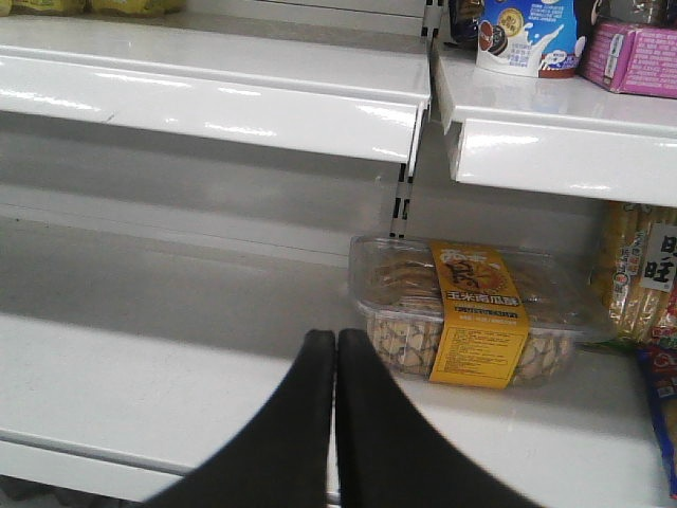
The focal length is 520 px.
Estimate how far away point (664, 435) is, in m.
0.446
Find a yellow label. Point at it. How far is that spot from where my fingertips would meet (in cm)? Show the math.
Where the fingertips would meet: pixel (339, 368), depth ≈ 12.0 cm
Yellow label: pixel (485, 332), depth ≈ 46.0 cm
Ahead = object depth − fingertip depth = 46.0 − 12.0 = 34.0 cm
Right of the fingertips ≈ 12.8 cm
Down from the fingertips ≈ 5.3 cm
Distance = √(ahead² + right² + down²) = √(34.0² + 12.8² + 5.3²) = 36.7 cm
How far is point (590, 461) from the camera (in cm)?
43.3
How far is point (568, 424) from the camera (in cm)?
47.0
